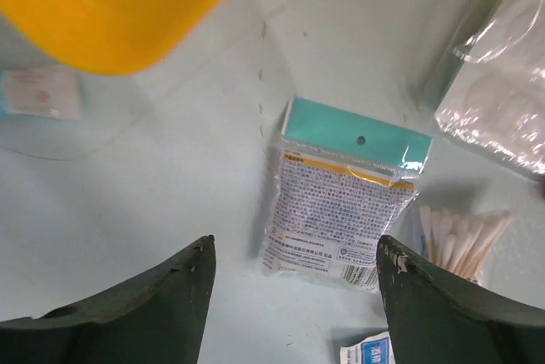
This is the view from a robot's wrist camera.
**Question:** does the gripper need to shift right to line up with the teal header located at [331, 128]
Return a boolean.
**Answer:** true

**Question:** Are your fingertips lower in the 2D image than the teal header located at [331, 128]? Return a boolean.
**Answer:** true

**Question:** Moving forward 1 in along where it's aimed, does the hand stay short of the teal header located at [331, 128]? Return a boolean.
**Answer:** true

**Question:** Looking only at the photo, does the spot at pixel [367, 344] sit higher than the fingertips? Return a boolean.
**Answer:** false

